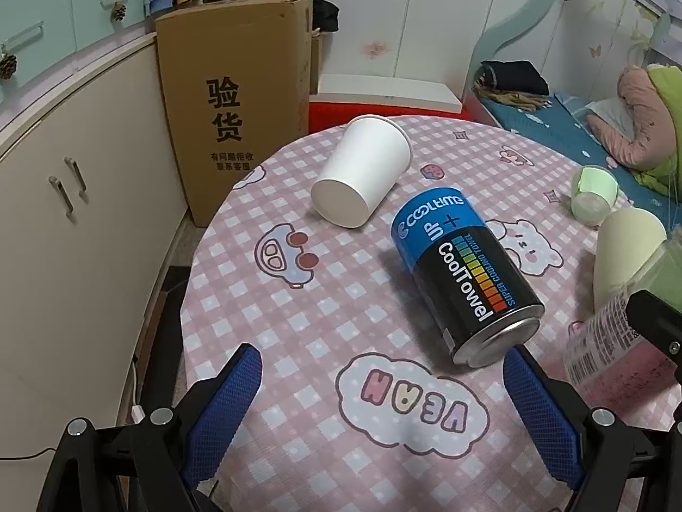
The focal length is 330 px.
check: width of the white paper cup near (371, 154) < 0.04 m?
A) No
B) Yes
A) No
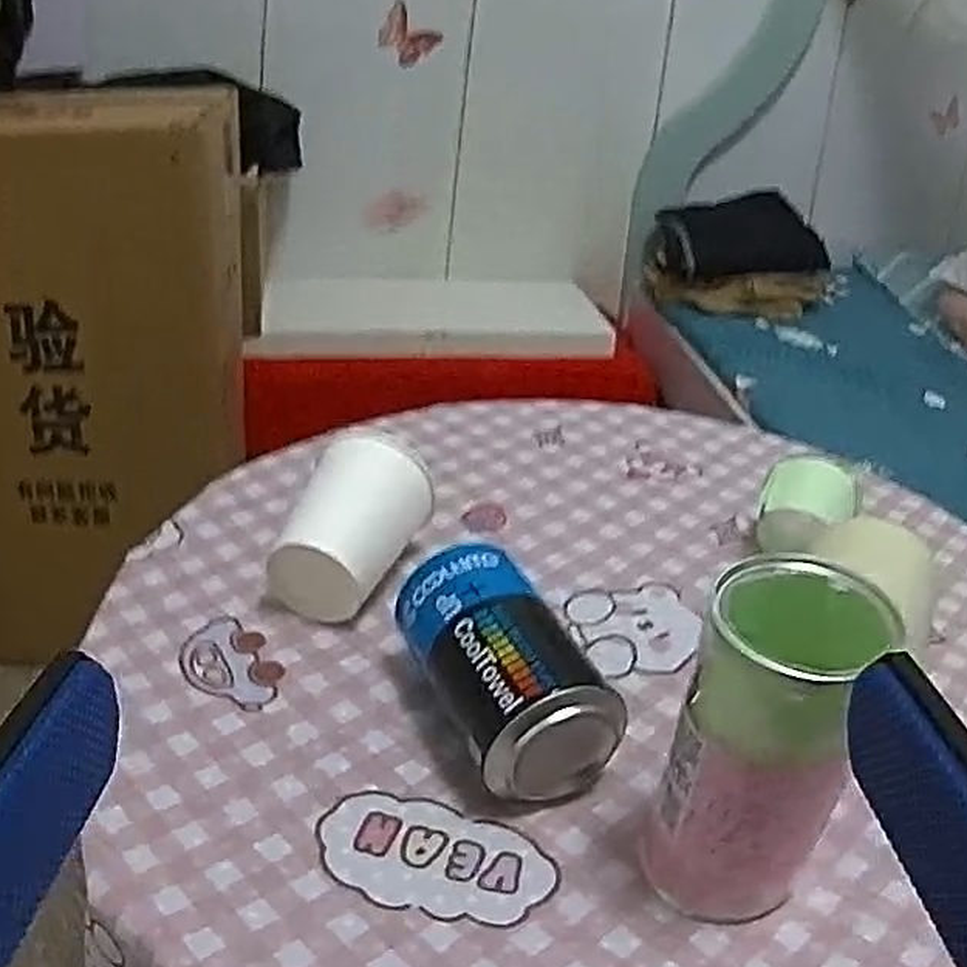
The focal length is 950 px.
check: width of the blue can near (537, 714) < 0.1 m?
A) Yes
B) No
A) Yes
